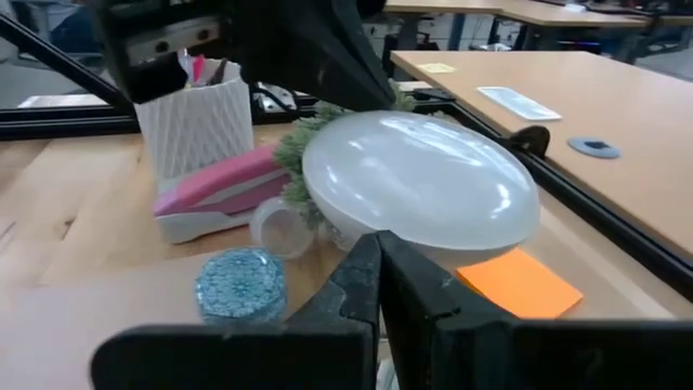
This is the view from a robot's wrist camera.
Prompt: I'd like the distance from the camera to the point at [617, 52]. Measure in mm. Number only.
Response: 2491

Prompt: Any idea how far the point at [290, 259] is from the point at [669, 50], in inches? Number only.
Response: 133.8

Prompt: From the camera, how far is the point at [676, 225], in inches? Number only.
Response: 15.6

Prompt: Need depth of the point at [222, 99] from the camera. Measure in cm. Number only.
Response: 34.9

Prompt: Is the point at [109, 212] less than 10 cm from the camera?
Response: No

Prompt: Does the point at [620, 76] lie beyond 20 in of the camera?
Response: Yes

